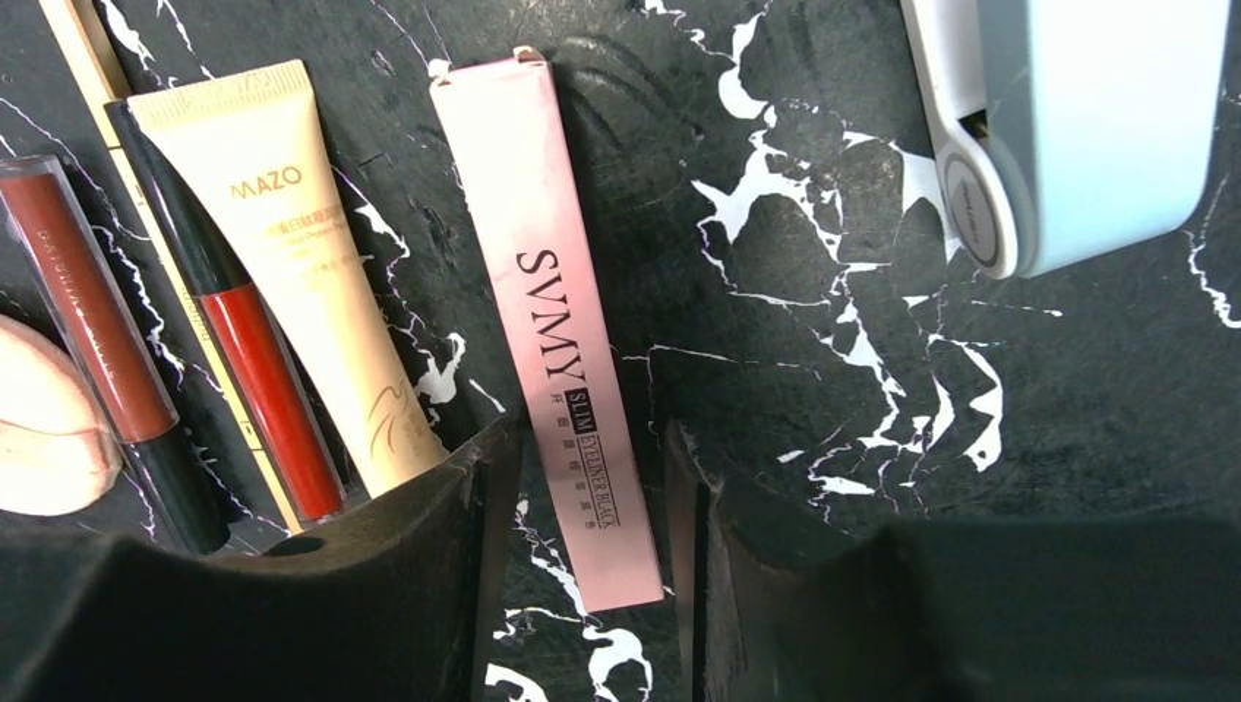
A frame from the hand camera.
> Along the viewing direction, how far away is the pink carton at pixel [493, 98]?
10.8 centimetres
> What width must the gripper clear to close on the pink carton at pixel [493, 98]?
2.0 centimetres
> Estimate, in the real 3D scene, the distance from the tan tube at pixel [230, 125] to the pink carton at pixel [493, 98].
5.0 centimetres
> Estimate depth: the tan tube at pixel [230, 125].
11.5 centimetres
